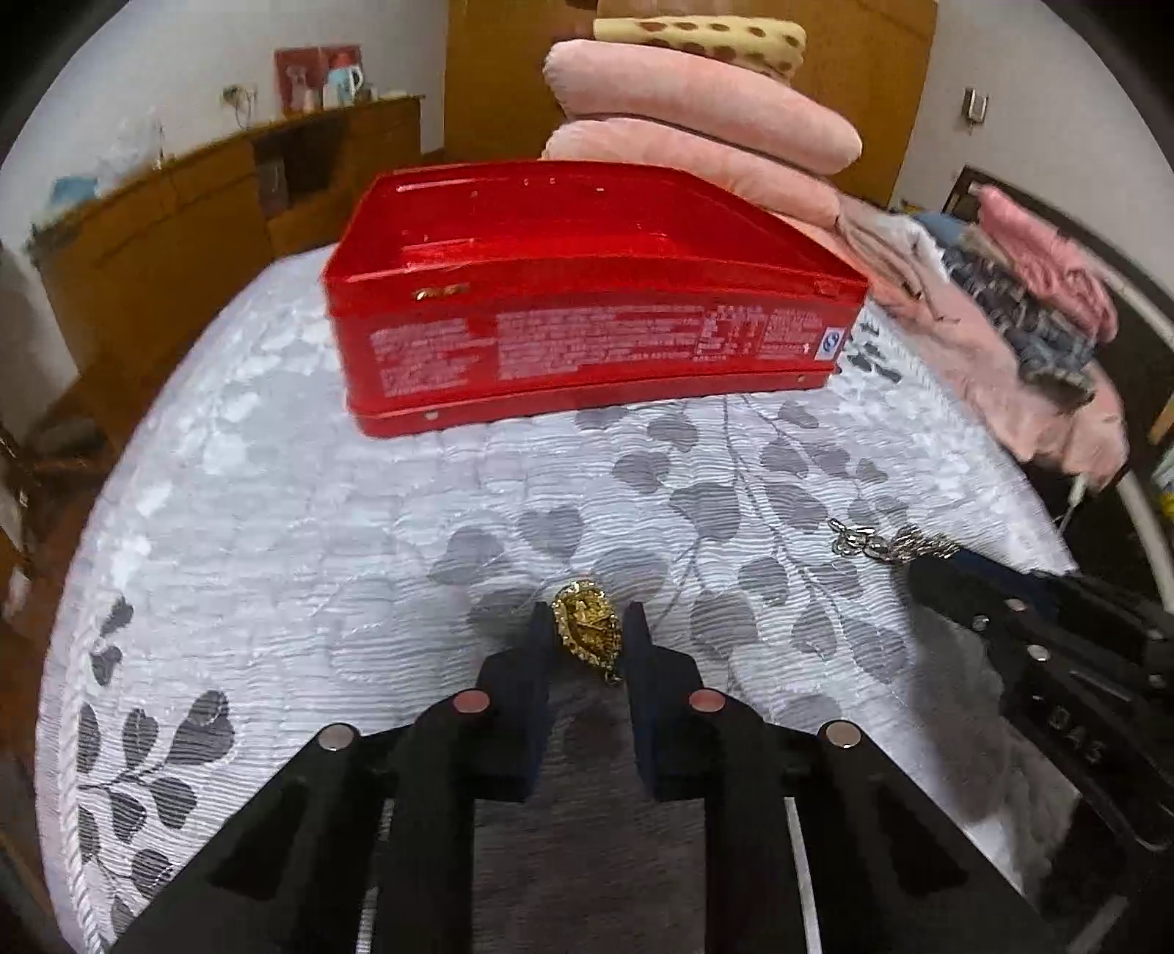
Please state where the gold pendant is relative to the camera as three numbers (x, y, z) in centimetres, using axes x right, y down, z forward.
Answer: (-0.1, 3.3, 12.3)
